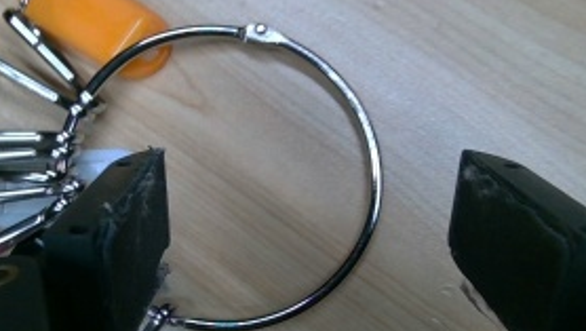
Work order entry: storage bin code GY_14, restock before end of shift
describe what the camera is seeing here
A big hinged metal ring with several silver clips on its left side lies on a light wood-grain surface near an orange plastic piece, with two dark gripper fingers in view at the left and right.
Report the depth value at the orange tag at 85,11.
130 mm.
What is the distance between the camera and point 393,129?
137 mm.
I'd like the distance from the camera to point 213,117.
133 mm.
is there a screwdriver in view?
No, none visible.
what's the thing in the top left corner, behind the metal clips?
It's a glossy orange plastic piece with rounded ends, probably a tag.
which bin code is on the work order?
The bin code is GY_14.
